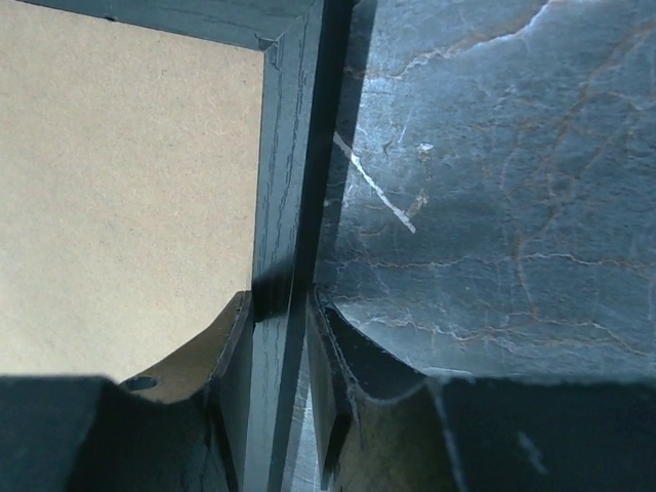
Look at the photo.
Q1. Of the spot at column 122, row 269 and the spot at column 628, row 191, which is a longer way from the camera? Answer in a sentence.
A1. In this photo, of the spot at column 122, row 269 and the spot at column 628, row 191, the more distant one is the spot at column 122, row 269.

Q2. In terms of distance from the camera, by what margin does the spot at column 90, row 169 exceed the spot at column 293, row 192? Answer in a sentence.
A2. Behind the spot at column 293, row 192, at a greater camera distance, sits the spot at column 90, row 169, by 3.9 cm.

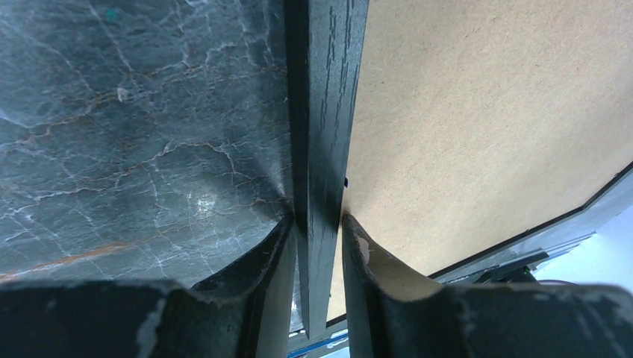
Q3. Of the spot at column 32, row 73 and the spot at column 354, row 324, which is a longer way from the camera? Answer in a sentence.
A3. In this photo, of the spot at column 32, row 73 and the spot at column 354, row 324, the more distant one is the spot at column 354, row 324.

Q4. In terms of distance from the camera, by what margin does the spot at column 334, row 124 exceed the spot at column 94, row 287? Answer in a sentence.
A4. Behind the spot at column 94, row 287, at a greater camera distance, sits the spot at column 334, row 124, by 6.8 cm.

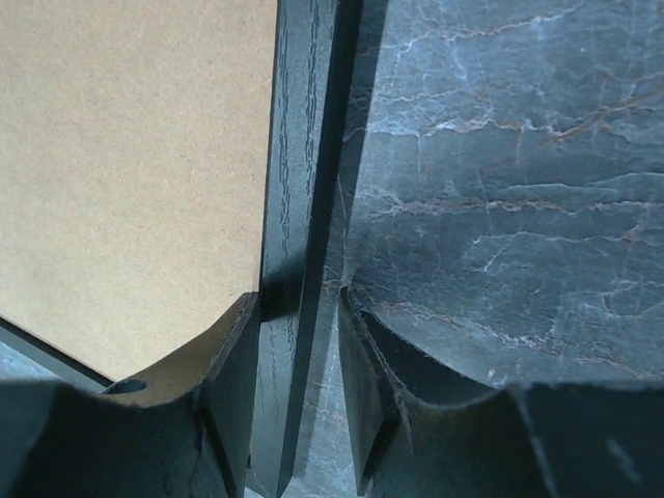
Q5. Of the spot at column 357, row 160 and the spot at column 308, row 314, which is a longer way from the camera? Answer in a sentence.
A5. In this photo, of the spot at column 357, row 160 and the spot at column 308, row 314, the more distant one is the spot at column 308, row 314.

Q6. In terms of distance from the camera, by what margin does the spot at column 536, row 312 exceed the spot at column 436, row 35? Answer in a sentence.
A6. Behind the spot at column 436, row 35, at a greater camera distance, sits the spot at column 536, row 312, by 2.0 cm.

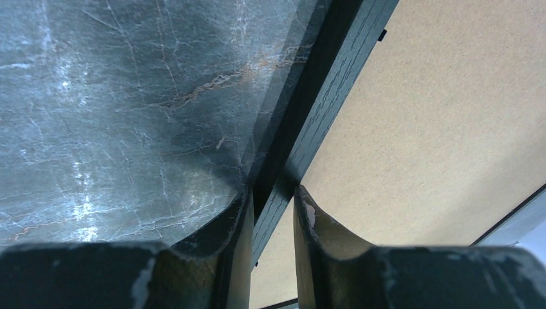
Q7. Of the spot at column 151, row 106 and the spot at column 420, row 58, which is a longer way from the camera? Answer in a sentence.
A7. In this photo, of the spot at column 151, row 106 and the spot at column 420, row 58, the more distant one is the spot at column 420, row 58.

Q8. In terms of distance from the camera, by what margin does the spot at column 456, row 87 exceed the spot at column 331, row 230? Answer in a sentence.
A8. Behind the spot at column 331, row 230, at a greater camera distance, sits the spot at column 456, row 87, by 6.7 cm.

